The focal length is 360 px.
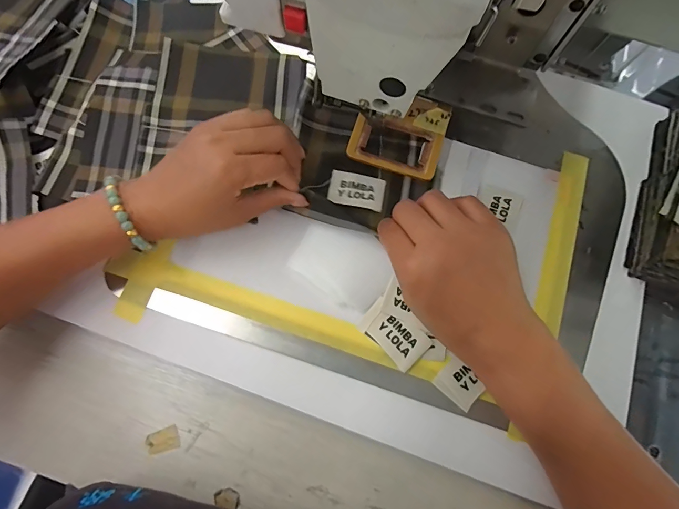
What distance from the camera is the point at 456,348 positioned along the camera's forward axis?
0.249 meters

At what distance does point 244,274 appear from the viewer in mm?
319

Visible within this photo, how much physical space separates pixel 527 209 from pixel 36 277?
39.5 cm

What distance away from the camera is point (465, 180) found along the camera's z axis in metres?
0.345

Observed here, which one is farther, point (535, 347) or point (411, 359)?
point (411, 359)

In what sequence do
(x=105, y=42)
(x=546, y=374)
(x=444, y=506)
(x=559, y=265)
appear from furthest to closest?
(x=105, y=42)
(x=559, y=265)
(x=444, y=506)
(x=546, y=374)

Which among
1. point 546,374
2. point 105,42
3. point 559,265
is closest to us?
point 546,374

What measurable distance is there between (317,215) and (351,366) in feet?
0.428

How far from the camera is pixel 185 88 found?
0.349 m

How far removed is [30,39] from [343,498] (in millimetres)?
499

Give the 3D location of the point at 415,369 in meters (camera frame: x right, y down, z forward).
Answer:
(0.063, 0.094, 0.298)

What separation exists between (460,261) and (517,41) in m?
0.218

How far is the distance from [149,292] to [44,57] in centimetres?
25.2

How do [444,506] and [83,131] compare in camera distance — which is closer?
[444,506]

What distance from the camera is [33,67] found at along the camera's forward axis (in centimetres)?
33.9

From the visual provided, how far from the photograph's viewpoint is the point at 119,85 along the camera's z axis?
347 mm

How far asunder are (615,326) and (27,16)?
62.0 centimetres

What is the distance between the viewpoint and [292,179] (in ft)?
0.968

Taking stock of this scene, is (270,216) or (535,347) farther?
(270,216)

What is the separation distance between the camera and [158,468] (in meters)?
0.290

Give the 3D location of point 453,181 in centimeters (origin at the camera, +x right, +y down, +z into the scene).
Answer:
(10.8, -6.9, 34.4)

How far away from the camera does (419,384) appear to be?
11.67 inches

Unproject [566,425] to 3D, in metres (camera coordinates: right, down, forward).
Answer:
(0.138, 0.104, 0.221)
